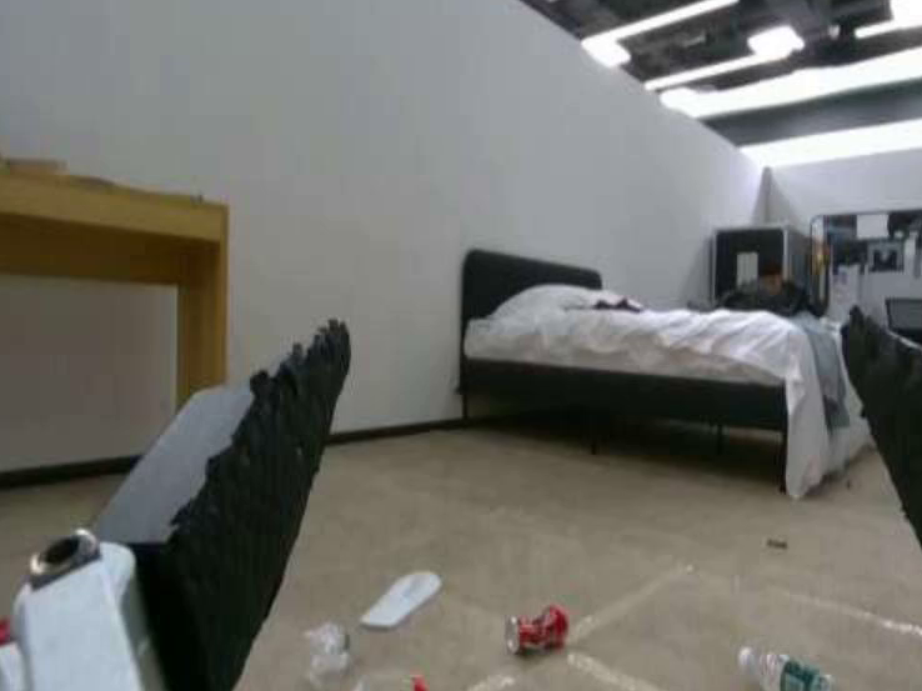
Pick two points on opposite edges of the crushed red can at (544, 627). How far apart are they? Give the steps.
Real size ~ 12.6 cm
Endpoints: (506, 634), (568, 624)
Size in pixels = sqrt((568 - 506)**2 + (634 - 624)**2) = 63 px
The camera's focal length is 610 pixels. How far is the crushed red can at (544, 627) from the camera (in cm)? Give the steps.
Distance from the camera = focal length * real size / size in pixels = 610 * 12.6 / 63 = 122.0 cm
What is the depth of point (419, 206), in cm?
338.4
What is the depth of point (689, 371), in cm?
274.2
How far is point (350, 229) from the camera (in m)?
3.053
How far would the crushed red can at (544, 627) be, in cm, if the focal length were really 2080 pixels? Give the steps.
Distance from the camera = focal length * real size / size in pixels = 2080 * 12.6 / 63 = 416.0 cm
